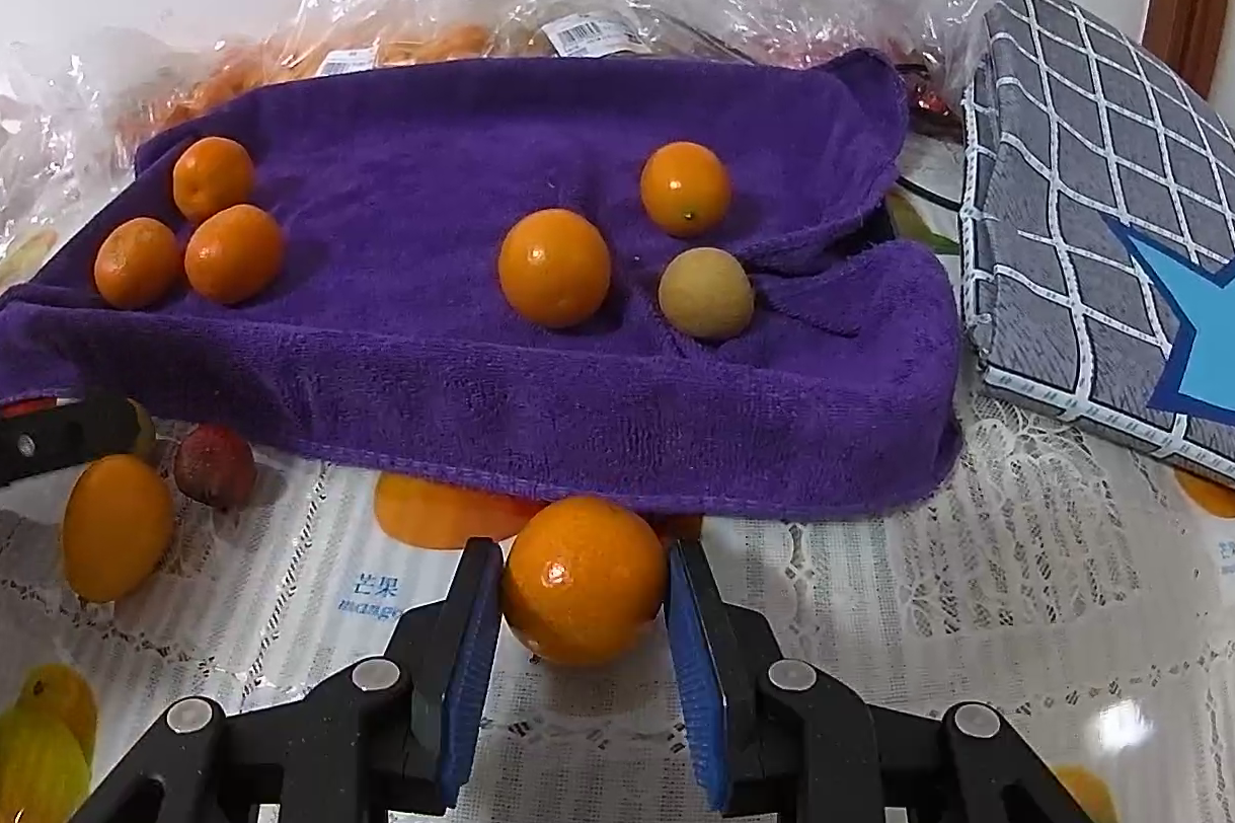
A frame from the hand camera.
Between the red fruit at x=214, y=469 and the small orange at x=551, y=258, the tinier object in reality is the red fruit.
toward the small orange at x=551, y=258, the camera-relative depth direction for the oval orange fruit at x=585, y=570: farther
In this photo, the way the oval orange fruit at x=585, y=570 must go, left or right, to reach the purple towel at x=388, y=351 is left.
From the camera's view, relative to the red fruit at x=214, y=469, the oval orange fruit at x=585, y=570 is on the right.
